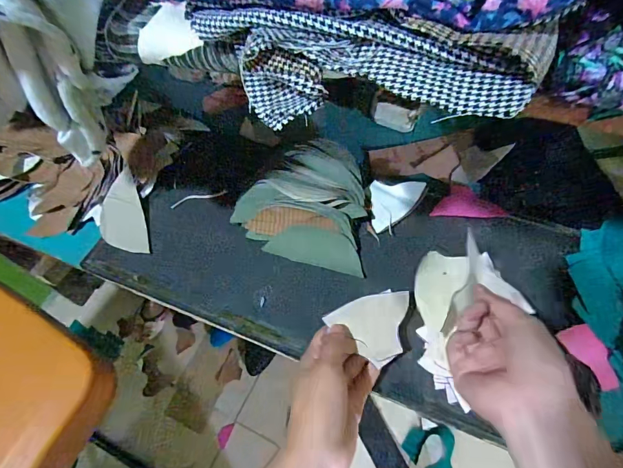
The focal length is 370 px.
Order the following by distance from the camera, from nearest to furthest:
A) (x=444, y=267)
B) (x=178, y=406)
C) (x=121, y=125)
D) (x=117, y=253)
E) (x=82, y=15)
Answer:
(x=82, y=15) → (x=444, y=267) → (x=117, y=253) → (x=121, y=125) → (x=178, y=406)

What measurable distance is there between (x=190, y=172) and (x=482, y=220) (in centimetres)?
36.9

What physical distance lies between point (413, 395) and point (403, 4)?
30.6 cm

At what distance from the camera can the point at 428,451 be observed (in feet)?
2.729

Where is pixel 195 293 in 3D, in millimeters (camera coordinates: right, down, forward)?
(-125, 64, 395)

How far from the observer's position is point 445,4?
139 mm

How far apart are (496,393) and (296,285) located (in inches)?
8.47

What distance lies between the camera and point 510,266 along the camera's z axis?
15.44 inches

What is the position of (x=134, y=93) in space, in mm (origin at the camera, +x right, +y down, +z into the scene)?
(-236, -187, 488)

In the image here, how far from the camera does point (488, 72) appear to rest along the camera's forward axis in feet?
0.497

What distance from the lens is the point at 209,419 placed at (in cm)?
89.9

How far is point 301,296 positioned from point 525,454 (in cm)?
23.0

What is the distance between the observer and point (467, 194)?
452 mm

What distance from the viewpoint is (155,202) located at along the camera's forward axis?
1.489 feet

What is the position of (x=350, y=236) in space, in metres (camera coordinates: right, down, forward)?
(0.043, 0.002, 0.402)

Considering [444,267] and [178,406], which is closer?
[444,267]

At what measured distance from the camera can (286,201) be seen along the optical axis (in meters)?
0.378

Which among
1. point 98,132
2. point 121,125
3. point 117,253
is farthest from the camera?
point 121,125

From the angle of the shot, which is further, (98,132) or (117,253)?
(117,253)

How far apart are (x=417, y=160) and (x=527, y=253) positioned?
0.181 m

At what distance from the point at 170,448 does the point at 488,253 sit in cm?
85.3

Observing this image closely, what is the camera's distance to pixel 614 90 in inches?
5.86
